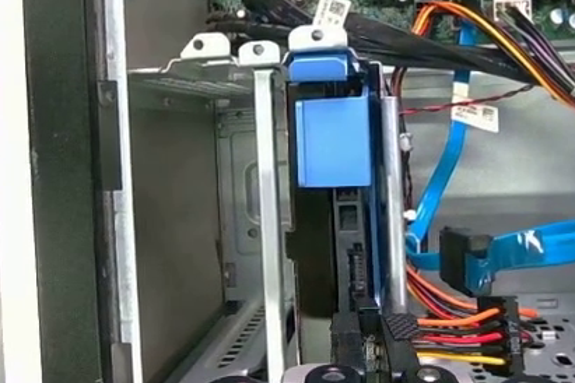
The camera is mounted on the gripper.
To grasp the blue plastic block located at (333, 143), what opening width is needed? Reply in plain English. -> Somewhere near 2.2 centimetres.
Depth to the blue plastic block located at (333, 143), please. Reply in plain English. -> Approximately 16.5 centimetres.
